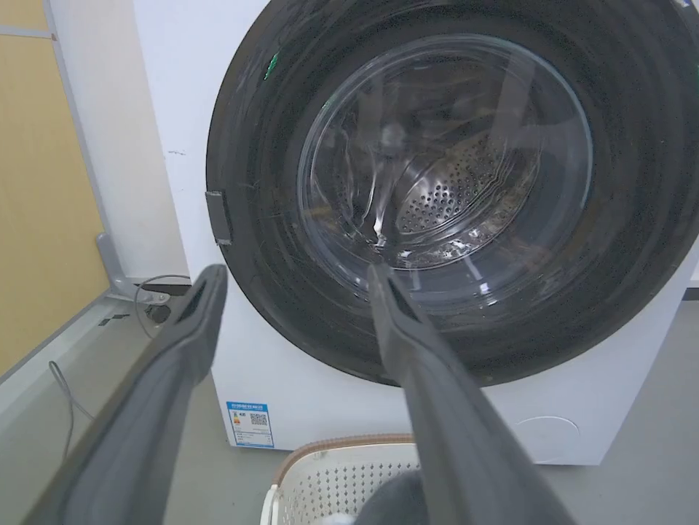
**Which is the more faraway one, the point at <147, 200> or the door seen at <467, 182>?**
the point at <147, 200>

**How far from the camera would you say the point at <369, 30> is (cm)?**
32 centimeters

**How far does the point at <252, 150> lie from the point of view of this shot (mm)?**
364 millimeters

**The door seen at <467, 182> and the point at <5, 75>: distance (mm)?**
962 millimeters

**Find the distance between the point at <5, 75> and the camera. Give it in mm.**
651 millimeters

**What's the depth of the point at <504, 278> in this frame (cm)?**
47 centimeters

